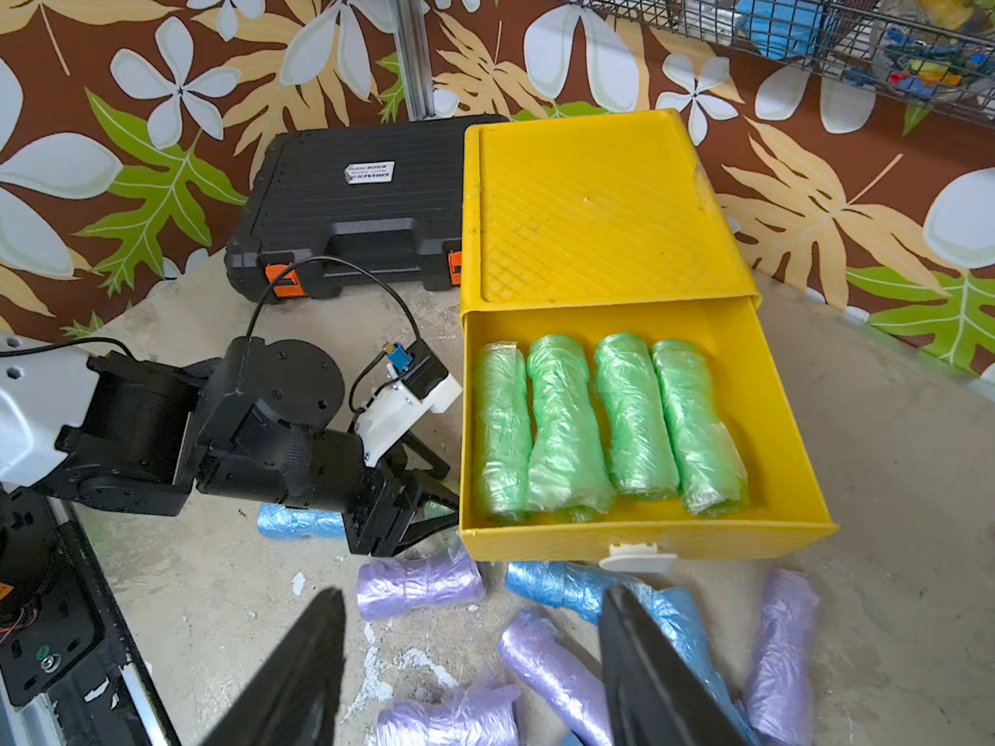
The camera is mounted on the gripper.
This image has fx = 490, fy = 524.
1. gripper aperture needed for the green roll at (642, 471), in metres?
The green roll at (642, 471): about 0.033 metres.
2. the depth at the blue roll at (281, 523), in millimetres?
Around 444 millimetres.
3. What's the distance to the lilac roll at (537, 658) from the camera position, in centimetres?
36.4 centimetres.
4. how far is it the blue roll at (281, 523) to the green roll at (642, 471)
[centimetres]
32.8 centimetres
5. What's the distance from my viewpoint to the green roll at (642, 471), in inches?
11.1 inches or so.
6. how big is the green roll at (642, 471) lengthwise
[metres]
Maybe 0.100 metres.
